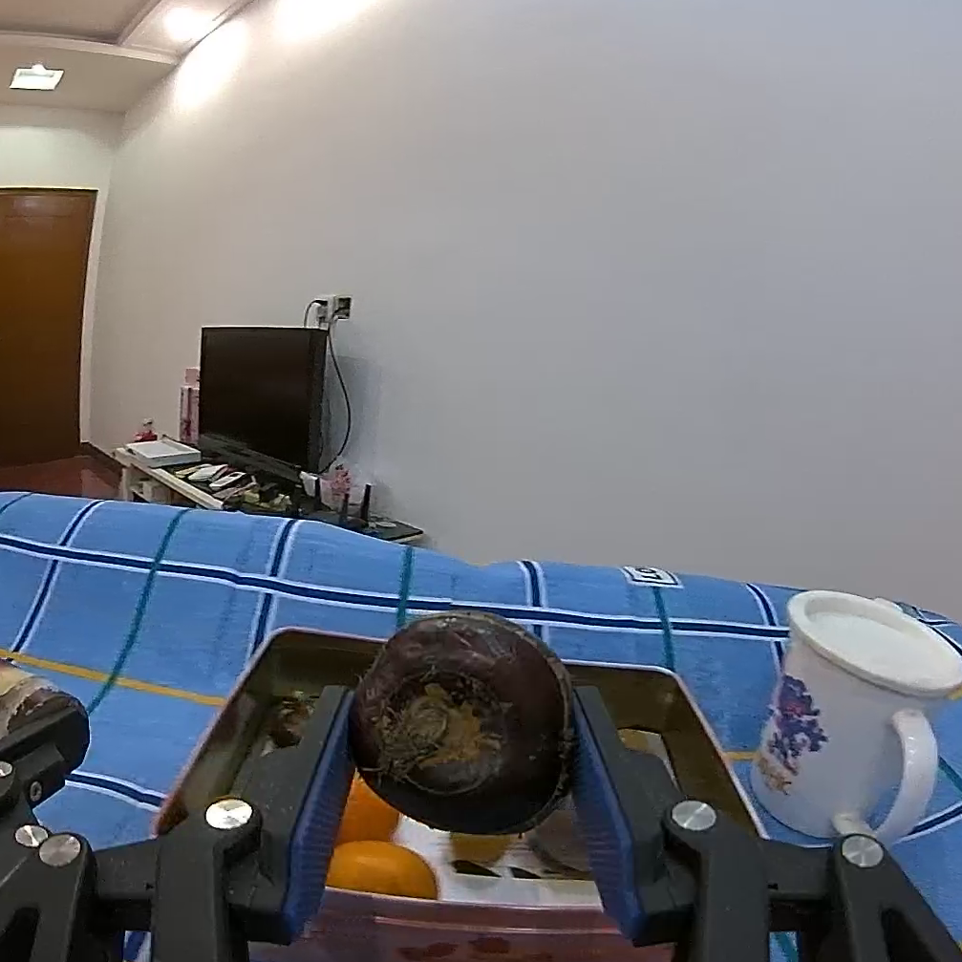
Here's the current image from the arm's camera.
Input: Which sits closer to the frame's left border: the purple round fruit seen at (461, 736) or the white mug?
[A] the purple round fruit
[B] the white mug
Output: A
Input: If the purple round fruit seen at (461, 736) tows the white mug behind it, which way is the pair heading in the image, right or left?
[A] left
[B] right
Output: A
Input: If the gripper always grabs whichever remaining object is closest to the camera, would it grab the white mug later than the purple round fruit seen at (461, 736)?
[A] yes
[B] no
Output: A
